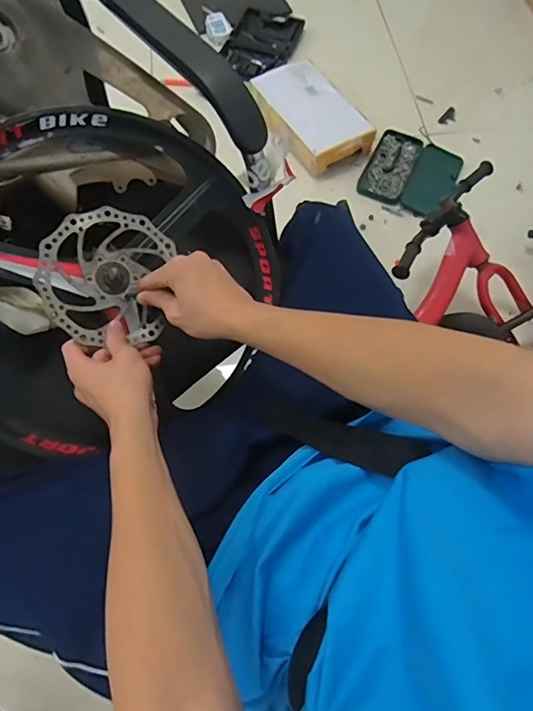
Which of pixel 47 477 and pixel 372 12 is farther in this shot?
pixel 372 12

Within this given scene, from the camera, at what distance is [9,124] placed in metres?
0.53

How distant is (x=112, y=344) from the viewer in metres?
0.50

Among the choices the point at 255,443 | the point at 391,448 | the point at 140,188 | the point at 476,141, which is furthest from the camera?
the point at 476,141

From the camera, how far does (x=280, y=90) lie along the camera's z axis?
135.3cm

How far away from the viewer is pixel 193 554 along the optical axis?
1.175 ft

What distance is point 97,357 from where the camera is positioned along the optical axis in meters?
0.51

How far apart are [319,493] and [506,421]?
0.16 meters

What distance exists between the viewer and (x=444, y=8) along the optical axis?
1748 mm

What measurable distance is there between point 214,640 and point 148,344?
1.023ft

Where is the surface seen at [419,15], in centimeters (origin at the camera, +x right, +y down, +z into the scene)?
(56.0, -124.3, 174.1)

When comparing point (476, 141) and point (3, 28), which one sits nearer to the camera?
point (3, 28)

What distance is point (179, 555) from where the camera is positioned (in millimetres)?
343

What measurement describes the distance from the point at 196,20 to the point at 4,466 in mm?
1640

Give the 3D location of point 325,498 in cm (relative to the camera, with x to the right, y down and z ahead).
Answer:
(4.8, 11.6, 38.4)

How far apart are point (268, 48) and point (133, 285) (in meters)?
1.38

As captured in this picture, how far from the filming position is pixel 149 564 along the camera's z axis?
0.33 metres

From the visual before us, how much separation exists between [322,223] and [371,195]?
0.71 m

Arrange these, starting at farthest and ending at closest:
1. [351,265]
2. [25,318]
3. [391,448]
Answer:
1. [351,265]
2. [25,318]
3. [391,448]

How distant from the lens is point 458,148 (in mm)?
1431

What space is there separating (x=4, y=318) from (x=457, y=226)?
0.88 metres

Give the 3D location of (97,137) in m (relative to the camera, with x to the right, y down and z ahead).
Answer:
(-0.206, -0.265, 0.579)

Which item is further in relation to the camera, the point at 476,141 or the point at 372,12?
the point at 372,12
